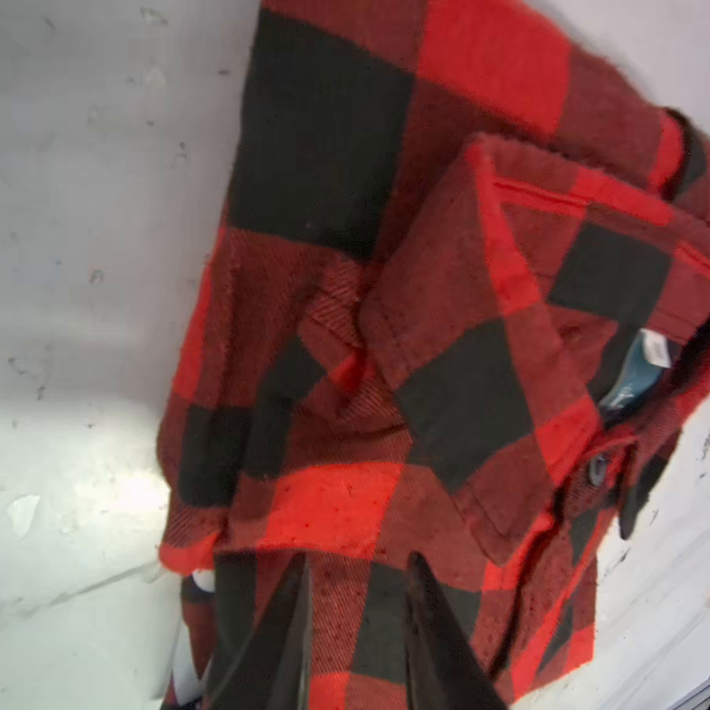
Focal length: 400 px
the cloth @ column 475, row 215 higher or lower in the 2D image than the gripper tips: higher
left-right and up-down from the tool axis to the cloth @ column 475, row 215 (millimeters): right 25, up 73
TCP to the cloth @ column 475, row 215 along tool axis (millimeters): 27
